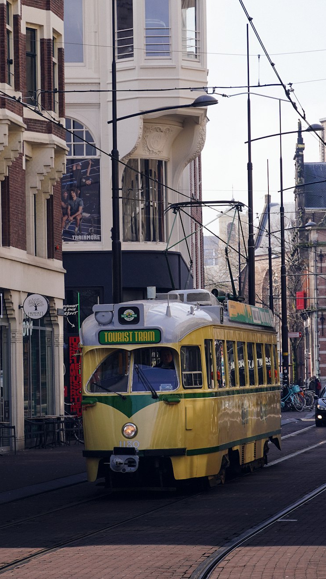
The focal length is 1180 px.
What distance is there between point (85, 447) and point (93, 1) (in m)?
25.8

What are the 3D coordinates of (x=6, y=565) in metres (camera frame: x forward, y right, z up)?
(10.87, -1.43, -2.52)

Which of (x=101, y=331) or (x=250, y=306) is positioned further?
(x=250, y=306)

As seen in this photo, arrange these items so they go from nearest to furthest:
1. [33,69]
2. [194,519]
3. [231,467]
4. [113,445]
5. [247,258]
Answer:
1. [194,519]
2. [113,445]
3. [231,467]
4. [33,69]
5. [247,258]

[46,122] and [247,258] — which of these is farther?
[247,258]

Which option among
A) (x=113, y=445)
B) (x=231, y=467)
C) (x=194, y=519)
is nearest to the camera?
(x=194, y=519)

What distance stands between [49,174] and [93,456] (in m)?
15.3

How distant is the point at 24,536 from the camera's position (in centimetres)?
1288

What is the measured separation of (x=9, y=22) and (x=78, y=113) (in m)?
11.5

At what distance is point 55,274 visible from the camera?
32.8m

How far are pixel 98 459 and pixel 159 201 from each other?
24.1 m

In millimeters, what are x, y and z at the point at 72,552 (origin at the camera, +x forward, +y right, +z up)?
(11568, -883, -2555)

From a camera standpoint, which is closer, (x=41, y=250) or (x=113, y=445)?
(x=113, y=445)

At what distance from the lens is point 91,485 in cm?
1980

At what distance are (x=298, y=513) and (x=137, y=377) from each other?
11.8 feet

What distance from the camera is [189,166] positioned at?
4833 cm

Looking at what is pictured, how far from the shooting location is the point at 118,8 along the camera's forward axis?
38945 mm

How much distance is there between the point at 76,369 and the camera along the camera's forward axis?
37141mm

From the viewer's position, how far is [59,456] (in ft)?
85.6

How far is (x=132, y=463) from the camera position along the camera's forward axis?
16.7 meters

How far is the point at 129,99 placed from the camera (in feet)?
126

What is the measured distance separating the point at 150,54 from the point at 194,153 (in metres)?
4.14

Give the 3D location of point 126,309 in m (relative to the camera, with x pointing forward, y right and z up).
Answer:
(17.40, -0.53, -0.29)
